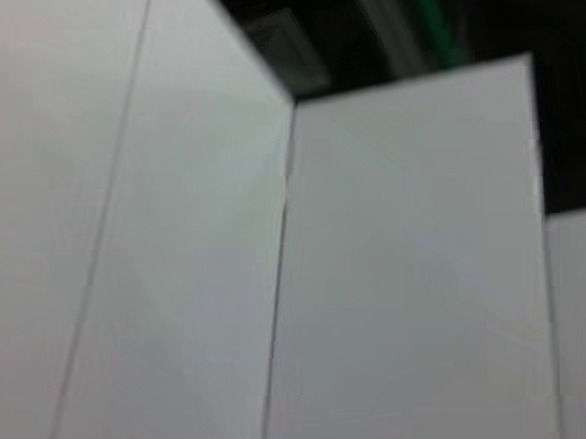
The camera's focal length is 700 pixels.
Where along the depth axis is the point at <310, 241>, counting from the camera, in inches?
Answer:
43.4 inches
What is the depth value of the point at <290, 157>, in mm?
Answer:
1197 millimetres
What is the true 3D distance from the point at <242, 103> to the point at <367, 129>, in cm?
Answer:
22.7 centimetres
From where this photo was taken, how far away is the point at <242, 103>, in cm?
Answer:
107.3 centimetres
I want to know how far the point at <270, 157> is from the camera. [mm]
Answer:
1133 millimetres
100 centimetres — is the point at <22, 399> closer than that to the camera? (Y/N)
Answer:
Y
